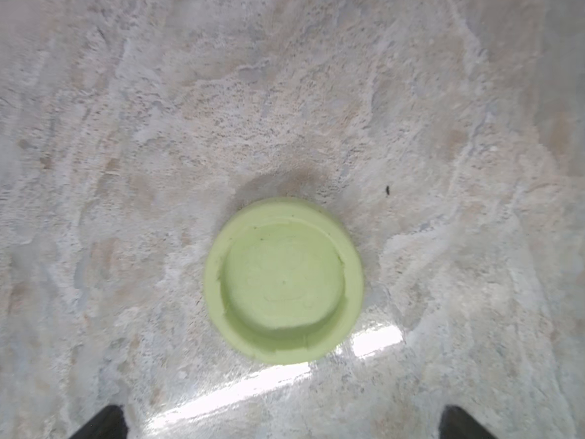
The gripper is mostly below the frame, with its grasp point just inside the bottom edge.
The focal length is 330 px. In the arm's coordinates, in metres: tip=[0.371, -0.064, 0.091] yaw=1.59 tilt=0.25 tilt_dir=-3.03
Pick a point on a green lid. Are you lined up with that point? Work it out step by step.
Green lid: pixel (283, 284)
Going straight down, the gripper lands at: (293, 301)
Offset right in the picture ≈ -0.006 m
Offset up in the picture ≈ 0.009 m
Picture right, in the arm's axes = (cos(yaw), sin(yaw)) = (cos(1.59), sin(1.59)) = (-0.019, 1.000)
Picture up, in the arm's axes = (-sin(yaw), cos(yaw)) = (-1.000, -0.019)
Move = offset right × picture right + offset up × picture up = -0.006 × (-0.019, 1.000) + 0.009 × (-1.000, -0.019) = (-0.009, -0.006) m
Goal = tip + move = (0.371, -0.064) + (-0.009, -0.006) = (0.362, -0.070) m
Distance to move = √((-0.009)² + (-0.006)²) = 0.011 m
Lined up (within 0.02 m)? 0.011 < 0.02, so yes
